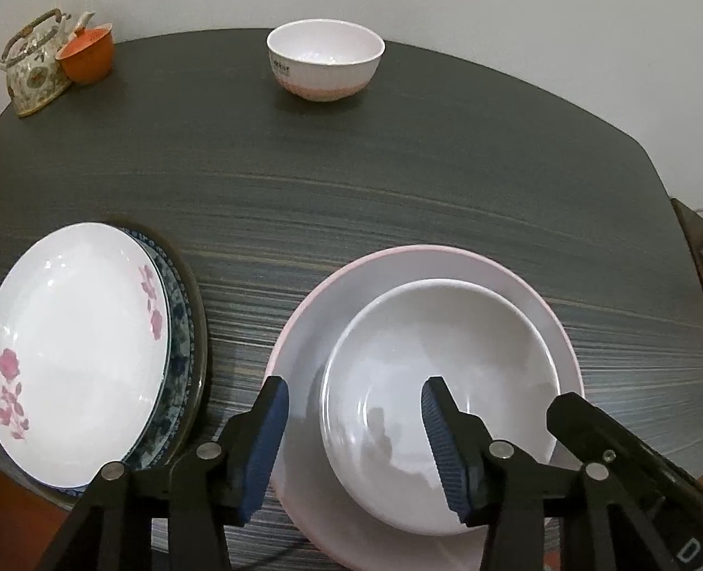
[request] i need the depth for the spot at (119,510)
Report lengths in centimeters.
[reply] Approximately 5.0cm.
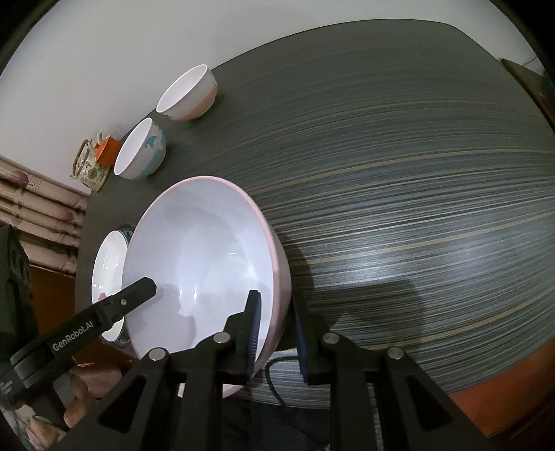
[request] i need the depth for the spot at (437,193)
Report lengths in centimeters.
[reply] Approximately 14.1cm.
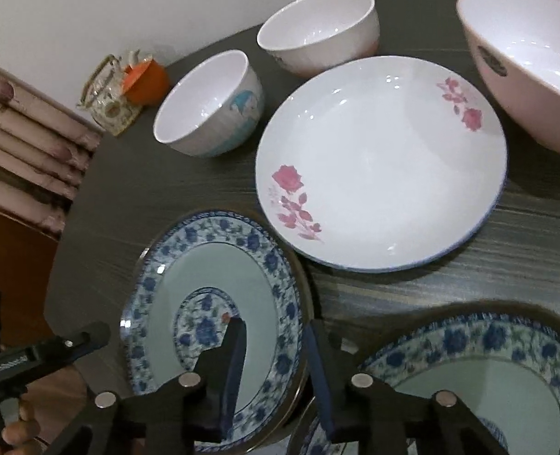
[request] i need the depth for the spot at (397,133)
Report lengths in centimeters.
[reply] Approximately 17.5cm.
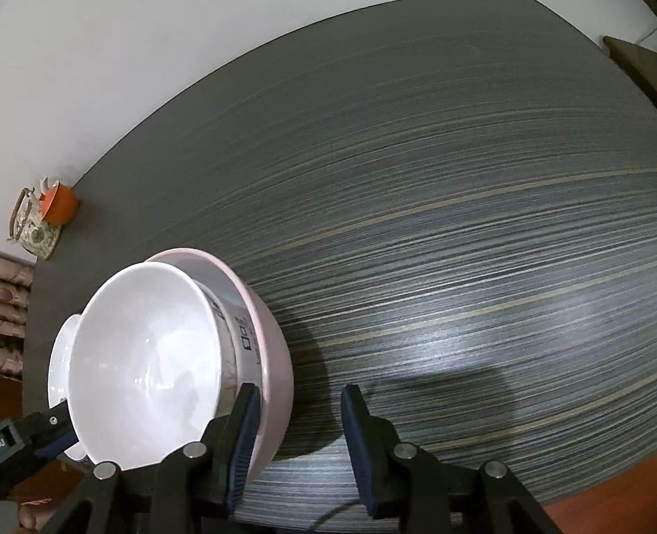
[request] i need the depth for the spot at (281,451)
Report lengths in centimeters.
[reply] Approximately 17.3cm.
